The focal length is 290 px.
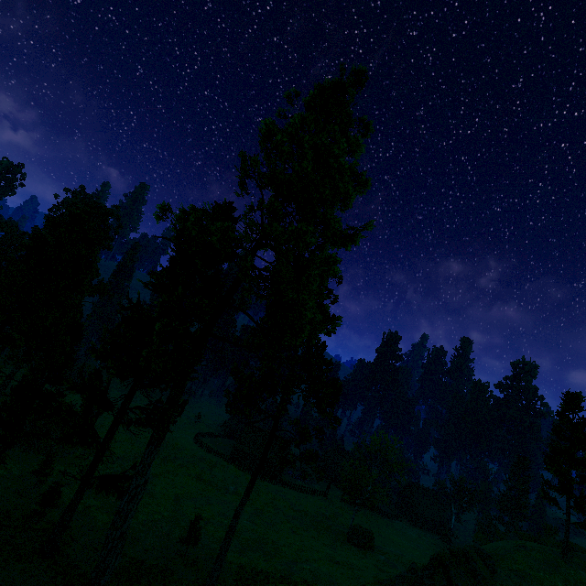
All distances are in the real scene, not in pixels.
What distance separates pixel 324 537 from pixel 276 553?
11876mm

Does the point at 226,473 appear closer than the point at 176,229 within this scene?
No

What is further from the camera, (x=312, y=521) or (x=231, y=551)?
(x=312, y=521)

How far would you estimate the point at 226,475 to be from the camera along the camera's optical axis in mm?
50969

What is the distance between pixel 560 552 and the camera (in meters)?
30.1

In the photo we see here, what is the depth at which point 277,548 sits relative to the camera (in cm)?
3484

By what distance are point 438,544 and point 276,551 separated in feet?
160

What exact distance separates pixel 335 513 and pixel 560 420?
1600 inches

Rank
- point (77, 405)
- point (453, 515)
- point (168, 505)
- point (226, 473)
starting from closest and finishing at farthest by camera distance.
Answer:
point (168, 505) → point (226, 473) → point (77, 405) → point (453, 515)

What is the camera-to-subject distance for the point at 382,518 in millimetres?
63531

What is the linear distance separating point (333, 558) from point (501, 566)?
17.5m

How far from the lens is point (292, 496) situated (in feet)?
180

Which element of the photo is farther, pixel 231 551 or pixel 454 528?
pixel 454 528

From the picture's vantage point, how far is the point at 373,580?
100ft

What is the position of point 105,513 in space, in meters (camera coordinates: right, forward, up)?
(-19.84, 31.05, -23.33)

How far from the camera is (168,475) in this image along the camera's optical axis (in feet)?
147

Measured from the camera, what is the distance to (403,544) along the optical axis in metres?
52.4

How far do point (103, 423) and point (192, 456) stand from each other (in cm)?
1821

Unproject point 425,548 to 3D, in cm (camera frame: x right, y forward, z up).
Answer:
(2554, 5656, -4940)

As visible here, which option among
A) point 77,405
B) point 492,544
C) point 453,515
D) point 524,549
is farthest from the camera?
point 453,515

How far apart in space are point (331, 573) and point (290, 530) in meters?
11.9

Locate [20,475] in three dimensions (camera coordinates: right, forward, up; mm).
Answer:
(-30128, 32406, -20203)

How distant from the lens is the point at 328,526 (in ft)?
154
